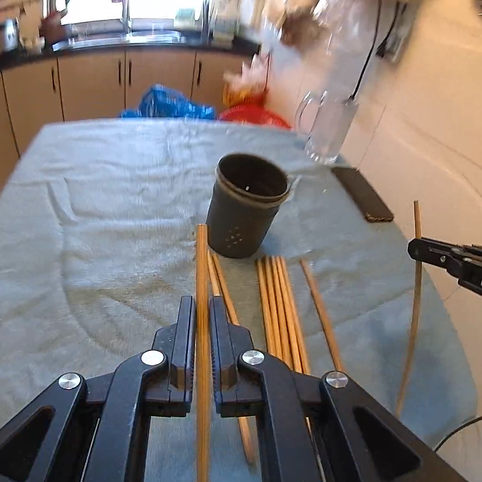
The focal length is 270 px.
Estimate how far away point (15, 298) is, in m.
0.239
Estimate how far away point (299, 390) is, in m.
0.065
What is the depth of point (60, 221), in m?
0.325
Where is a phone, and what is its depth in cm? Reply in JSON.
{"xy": [363, 199], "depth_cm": 45.3}
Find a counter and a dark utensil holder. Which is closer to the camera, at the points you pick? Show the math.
Counter: at (118, 249), depth ≈ 30.9 cm
Dark utensil holder: at (247, 210), depth ≈ 26.8 cm
Compare the depths: 26.8 < 30.9
Answer: dark utensil holder
